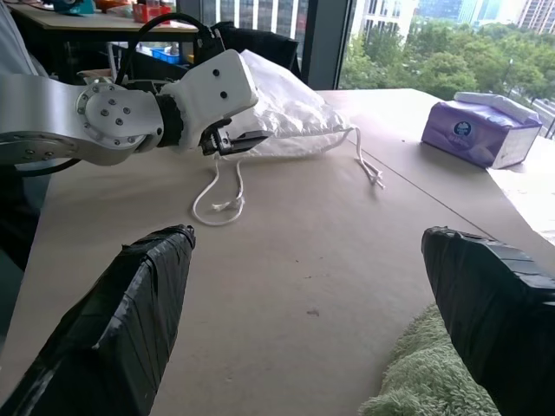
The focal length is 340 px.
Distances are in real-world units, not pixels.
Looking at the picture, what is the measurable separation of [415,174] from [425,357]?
0.303 m

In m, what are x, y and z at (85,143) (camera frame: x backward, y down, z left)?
(-0.252, -0.049, 0.140)

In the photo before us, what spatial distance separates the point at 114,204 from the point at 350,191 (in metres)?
0.232

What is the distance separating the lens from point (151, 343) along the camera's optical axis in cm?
6.8

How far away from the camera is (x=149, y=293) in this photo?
0.224ft

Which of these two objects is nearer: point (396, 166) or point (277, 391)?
point (277, 391)

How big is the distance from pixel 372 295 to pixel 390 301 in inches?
0.48

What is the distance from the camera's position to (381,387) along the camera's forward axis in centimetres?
17.9

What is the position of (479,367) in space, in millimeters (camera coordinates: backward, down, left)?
(-73, 34, -44)

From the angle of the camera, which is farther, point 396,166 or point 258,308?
point 396,166

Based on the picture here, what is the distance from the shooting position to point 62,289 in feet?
0.732

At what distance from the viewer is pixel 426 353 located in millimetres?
160

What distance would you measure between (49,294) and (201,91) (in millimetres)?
182

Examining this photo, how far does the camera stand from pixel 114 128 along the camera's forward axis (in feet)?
0.854

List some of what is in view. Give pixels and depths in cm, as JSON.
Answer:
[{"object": "purple tissue pack", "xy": [483, 130], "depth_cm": 43.9}]

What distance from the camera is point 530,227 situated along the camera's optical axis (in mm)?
334

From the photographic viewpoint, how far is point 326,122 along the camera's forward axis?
0.421 metres

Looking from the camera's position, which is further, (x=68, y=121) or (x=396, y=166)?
(x=396, y=166)
